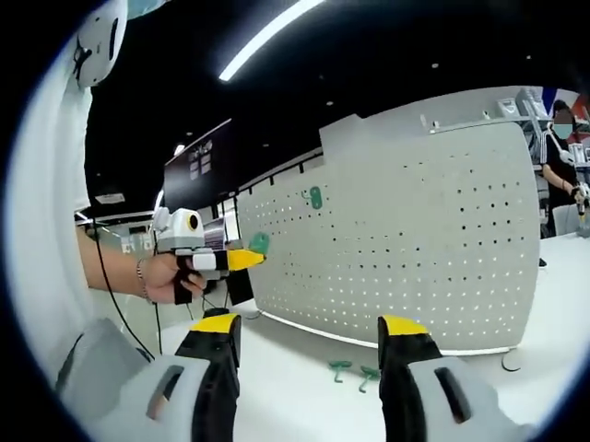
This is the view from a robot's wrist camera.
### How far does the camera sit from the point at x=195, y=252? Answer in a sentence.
The point at x=195, y=252 lies at roughly 24.1 centimeters from the camera.

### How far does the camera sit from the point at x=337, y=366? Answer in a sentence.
The point at x=337, y=366 lies at roughly 29.1 centimeters from the camera.

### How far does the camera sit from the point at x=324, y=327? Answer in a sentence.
The point at x=324, y=327 lies at roughly 41.2 centimeters from the camera.

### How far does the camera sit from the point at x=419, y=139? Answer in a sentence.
The point at x=419, y=139 lies at roughly 23.9 centimeters from the camera.

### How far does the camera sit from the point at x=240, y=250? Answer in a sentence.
The point at x=240, y=250 lies at roughly 24.7 centimeters from the camera.

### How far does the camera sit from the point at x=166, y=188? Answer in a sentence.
The point at x=166, y=188 lies at roughly 92.0 centimeters from the camera.

